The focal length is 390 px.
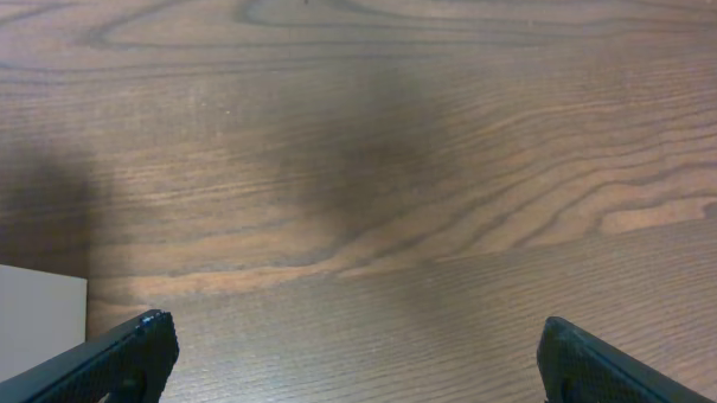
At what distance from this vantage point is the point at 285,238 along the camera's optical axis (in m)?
0.30

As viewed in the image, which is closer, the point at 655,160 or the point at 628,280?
the point at 628,280

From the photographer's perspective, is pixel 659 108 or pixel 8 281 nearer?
pixel 8 281

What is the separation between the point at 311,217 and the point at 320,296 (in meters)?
0.06

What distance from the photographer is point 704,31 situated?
1.343 feet

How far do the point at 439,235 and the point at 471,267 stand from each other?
0.115 feet

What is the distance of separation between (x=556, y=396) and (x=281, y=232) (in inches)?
9.40

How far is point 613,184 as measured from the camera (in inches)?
13.43

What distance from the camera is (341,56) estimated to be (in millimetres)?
359

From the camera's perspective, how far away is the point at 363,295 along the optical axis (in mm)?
292

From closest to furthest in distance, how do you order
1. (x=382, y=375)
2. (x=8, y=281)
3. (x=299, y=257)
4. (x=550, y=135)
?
(x=8, y=281)
(x=382, y=375)
(x=299, y=257)
(x=550, y=135)

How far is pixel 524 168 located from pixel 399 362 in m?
0.19

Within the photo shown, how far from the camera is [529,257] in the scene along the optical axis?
0.31m

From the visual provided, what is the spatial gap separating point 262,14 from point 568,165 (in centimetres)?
31.5

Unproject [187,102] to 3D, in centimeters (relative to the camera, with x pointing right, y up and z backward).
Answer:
(-14.8, 8.6, -33.0)

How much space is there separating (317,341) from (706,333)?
12.07 inches

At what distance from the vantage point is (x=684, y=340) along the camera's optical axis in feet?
0.99

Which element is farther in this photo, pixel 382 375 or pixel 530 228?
pixel 530 228

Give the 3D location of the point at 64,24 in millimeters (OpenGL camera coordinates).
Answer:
(-268, 161, -343)

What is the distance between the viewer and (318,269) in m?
0.29

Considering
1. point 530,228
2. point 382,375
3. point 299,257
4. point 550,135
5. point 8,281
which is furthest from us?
point 550,135

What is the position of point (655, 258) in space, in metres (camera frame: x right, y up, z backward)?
(0.248, -0.048, -0.322)

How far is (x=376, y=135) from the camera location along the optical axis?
33.6cm
